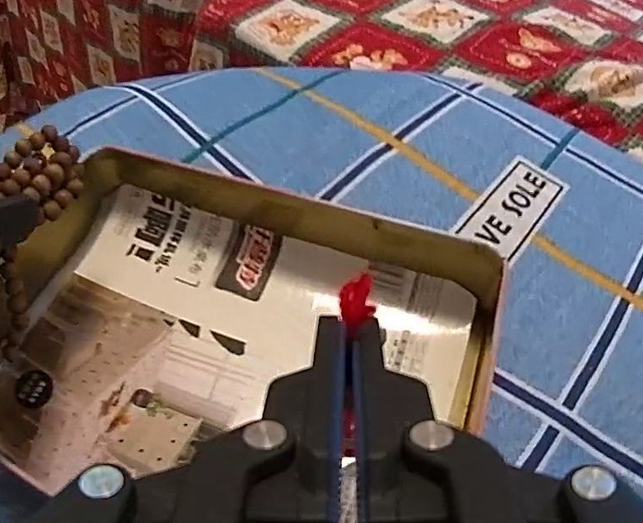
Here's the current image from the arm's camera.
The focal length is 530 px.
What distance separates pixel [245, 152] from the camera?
Depth: 29.1 centimeters.

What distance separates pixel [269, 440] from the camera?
Depth: 8.0 centimeters.

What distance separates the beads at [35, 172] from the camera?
Depth: 17.5 centimeters.

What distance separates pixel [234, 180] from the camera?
Depth: 22.2 centimeters.

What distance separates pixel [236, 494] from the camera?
Depth: 6.9 centimeters.

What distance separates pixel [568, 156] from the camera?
Depth: 29.2 centimeters.

